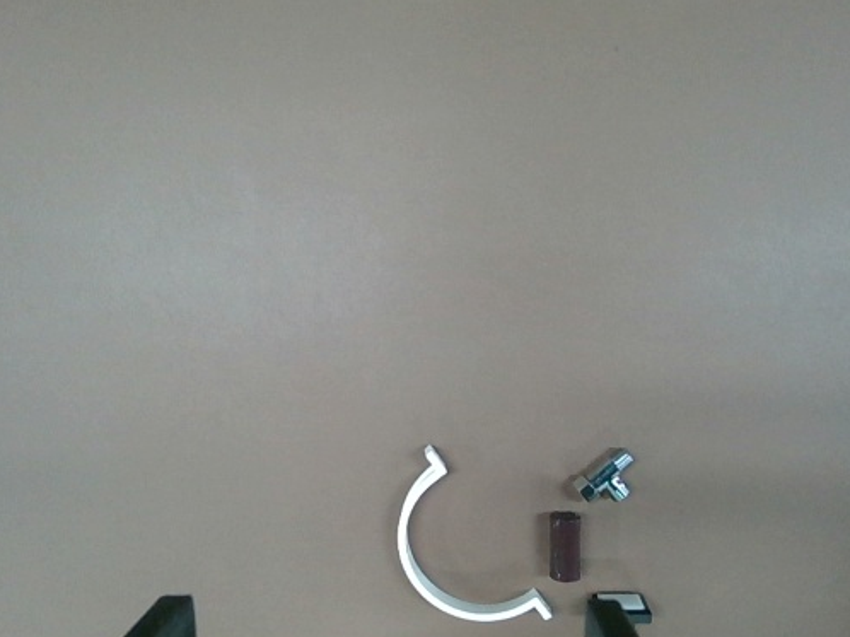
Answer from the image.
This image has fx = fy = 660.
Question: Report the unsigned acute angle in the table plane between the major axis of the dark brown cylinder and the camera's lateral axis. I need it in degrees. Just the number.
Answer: 90

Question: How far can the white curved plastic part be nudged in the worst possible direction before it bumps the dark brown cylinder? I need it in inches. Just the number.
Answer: 0.8

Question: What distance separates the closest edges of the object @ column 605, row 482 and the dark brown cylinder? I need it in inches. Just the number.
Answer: 0.7

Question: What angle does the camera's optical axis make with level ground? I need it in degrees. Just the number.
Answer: 87

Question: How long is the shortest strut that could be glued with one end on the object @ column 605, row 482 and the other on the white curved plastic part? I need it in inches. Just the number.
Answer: 3.7

